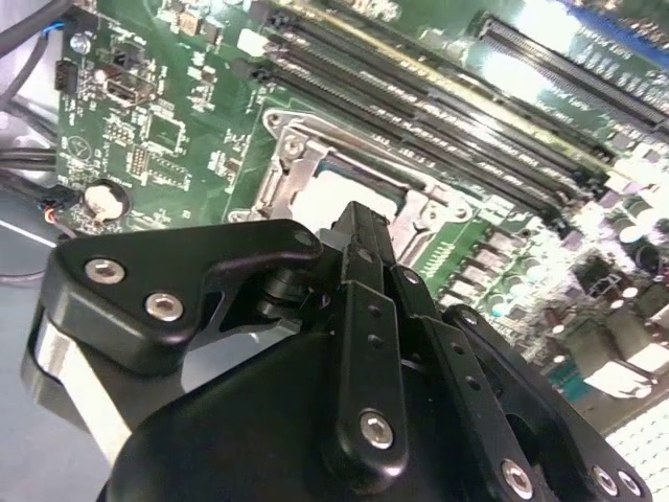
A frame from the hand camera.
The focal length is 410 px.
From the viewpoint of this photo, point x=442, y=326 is 10.0 centimetres away.
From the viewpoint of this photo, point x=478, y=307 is 22.1 centimetres away.
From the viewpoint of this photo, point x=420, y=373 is 9.2 centimetres away.
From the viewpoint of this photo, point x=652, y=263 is 17.7 centimetres away.
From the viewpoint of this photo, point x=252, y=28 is 14.9 centimetres away.
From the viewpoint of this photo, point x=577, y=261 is 19.8 centimetres away.
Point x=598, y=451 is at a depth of 8.5 centimetres.
